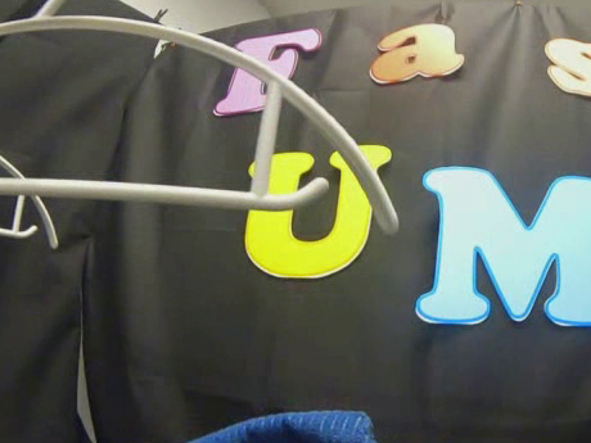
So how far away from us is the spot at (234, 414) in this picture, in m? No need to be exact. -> 0.67 m
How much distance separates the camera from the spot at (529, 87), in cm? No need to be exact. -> 72 cm
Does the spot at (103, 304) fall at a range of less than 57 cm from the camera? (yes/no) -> no
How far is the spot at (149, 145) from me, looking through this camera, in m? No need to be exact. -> 1.10 m
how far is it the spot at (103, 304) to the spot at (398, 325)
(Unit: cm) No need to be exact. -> 72 cm
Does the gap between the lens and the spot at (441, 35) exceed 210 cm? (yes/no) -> no
